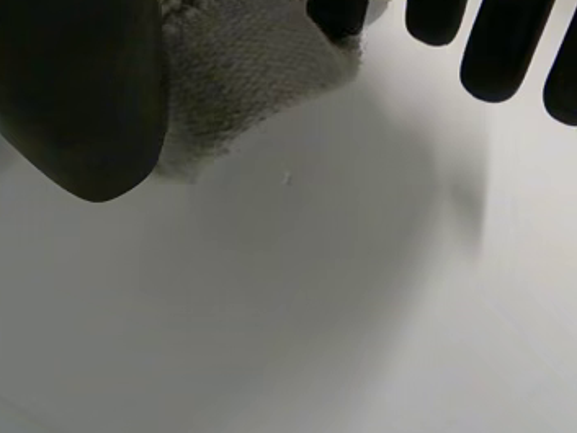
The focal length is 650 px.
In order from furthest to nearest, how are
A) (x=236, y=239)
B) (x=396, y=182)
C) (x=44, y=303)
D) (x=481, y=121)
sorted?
(x=481, y=121)
(x=396, y=182)
(x=236, y=239)
(x=44, y=303)

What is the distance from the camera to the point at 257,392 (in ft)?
0.39

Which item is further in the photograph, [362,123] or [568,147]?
[568,147]

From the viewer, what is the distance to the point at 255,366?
123mm

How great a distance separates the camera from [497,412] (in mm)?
143

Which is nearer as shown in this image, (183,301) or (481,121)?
(183,301)

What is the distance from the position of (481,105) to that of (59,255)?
171 millimetres

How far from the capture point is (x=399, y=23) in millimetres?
252

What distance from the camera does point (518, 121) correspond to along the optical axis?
0.807 ft

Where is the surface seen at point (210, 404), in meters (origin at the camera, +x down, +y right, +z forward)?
(0.032, -0.013, 0.115)

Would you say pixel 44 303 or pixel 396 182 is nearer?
pixel 44 303

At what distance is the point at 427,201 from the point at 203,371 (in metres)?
0.09

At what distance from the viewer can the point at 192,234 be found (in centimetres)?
13.7

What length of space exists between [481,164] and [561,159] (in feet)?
0.17

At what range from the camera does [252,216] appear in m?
0.15

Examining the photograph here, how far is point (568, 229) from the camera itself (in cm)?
20.8

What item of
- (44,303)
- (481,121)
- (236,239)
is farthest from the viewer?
(481,121)

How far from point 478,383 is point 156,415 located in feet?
0.24

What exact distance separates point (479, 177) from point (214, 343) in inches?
4.58

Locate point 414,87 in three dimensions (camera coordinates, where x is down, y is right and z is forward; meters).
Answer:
(-0.046, 0.045, 0.223)

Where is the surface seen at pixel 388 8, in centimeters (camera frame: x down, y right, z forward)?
(-8.5, 4.1, 25.5)

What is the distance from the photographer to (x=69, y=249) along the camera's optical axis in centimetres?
12.2

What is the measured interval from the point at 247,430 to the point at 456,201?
10.2 centimetres
